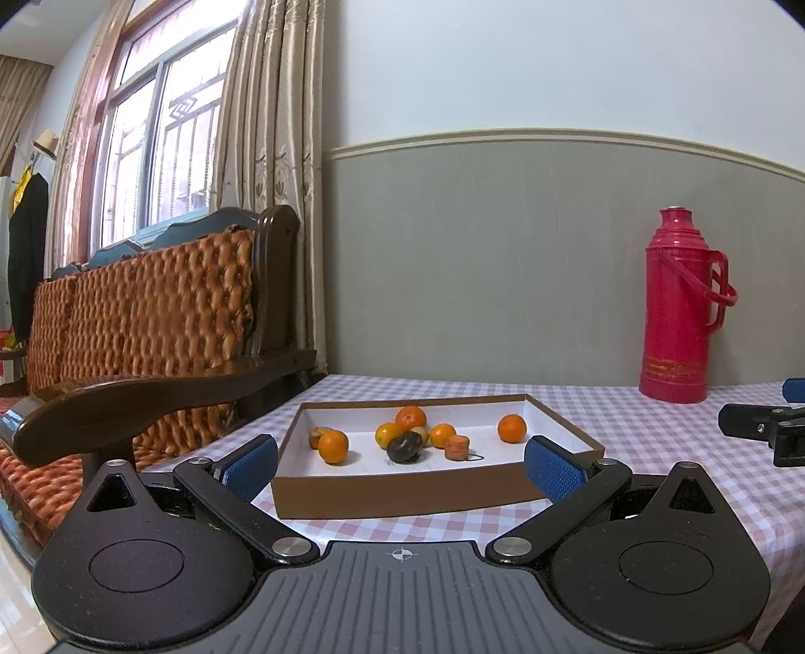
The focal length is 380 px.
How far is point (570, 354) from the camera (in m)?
0.75
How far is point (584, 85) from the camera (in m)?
0.65
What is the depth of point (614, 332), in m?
0.71
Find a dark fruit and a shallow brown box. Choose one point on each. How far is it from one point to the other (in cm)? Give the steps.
Dark fruit: pixel (406, 445), depth ≈ 41.2 cm
Shallow brown box: pixel (367, 487), depth ≈ 30.3 cm
Difference across the image ≈ 3.6 cm
Depth difference = 41.2 − 30.3 = 10.9 cm
Straight-line distance = √(difference across the image² + depth difference²) = √(3.6² + 10.9²) = 11.5 cm
